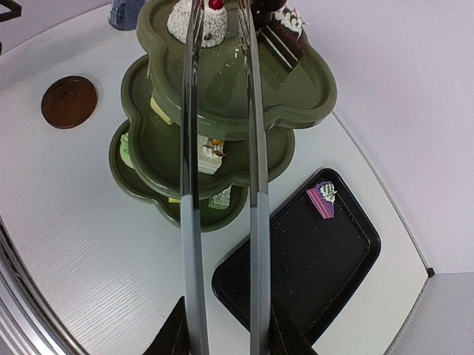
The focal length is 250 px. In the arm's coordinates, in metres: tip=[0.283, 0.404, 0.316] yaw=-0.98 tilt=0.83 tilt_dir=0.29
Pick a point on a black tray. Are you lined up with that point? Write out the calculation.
Black tray: at (323, 258)
Going straight down, the gripper lands at: (230, 307)
Offset right in the image ≈ 0.294 m
Offset up in the image ≈ 0.013 m
Image right, in the arm's axes = (cos(yaw), sin(yaw)) = (cos(-0.98), sin(-0.98)) = (0.557, -0.830)
Image up, in the arm's axes = (-sin(yaw), cos(yaw)) = (0.830, 0.557)
Move = offset right * image right + offset up * image up = 0.294 * (0.557, -0.830) + 0.013 * (0.830, 0.557) = (0.175, -0.237) m
Goal = tip + move = (0.283, 0.404) + (0.175, -0.237) = (0.458, 0.167) m
Distance to move = sqrt(0.175^2 + (-0.237)^2) = 0.295 m
Lined up (within 0.02 m)? 0.295 >= 0.02, so no
